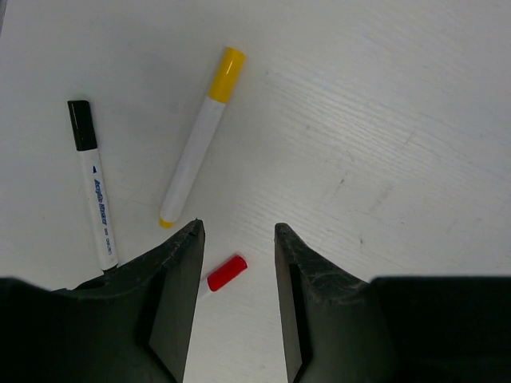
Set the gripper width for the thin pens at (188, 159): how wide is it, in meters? 0.014 m
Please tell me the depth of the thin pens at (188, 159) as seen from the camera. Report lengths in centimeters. 20.6 cm
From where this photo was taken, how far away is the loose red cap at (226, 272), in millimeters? 229 mm
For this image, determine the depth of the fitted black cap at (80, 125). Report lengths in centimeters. 19.3 cm
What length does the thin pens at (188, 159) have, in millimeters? 127 mm
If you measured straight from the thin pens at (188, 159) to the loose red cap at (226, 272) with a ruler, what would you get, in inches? 3.4 in
